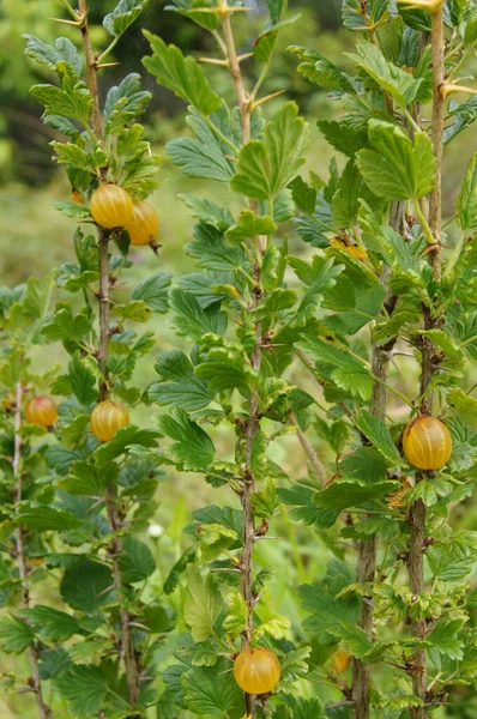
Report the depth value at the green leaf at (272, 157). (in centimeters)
About 41.9 centimeters.

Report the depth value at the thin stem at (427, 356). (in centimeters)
About 47.5 centimeters.

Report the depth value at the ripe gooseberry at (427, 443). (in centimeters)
About 45.8 centimeters.

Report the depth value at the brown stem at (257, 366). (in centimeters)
About 45.9 centimeters.

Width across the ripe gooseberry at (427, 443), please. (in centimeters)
About 1.9 centimeters.

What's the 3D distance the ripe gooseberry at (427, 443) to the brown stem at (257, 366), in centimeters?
About 7.1 centimeters.

